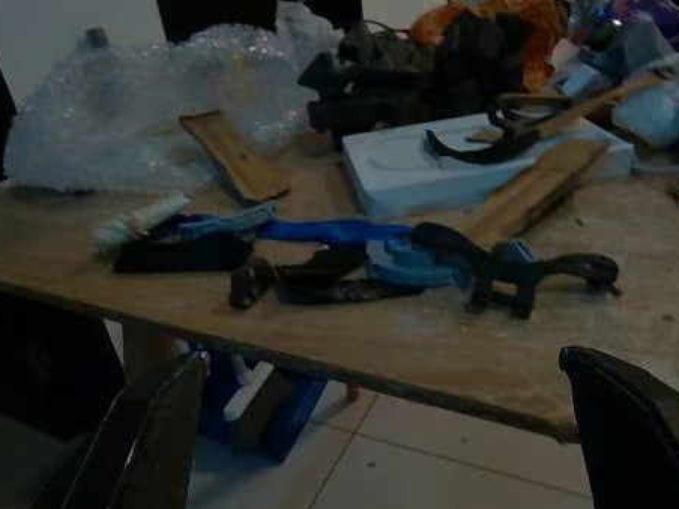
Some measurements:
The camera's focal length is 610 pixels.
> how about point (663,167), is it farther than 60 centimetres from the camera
no
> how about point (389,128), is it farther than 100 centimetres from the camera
no
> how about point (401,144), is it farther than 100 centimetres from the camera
no
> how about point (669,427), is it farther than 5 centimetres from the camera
yes
